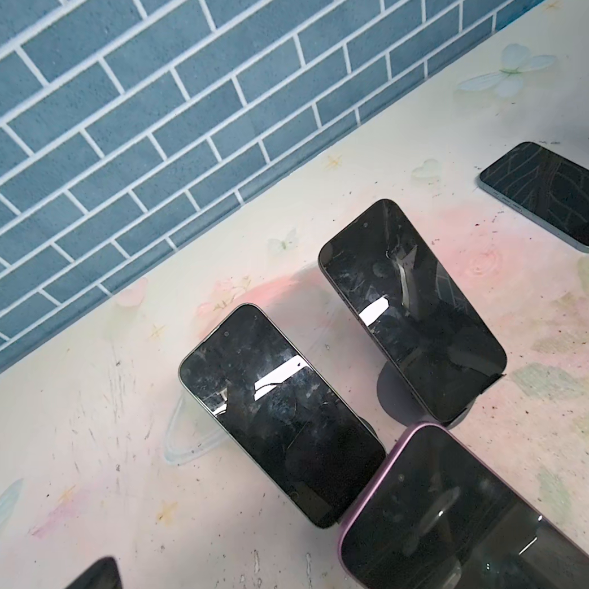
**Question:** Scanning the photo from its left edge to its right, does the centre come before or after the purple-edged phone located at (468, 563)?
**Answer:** before

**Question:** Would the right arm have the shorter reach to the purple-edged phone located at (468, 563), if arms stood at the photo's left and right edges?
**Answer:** yes

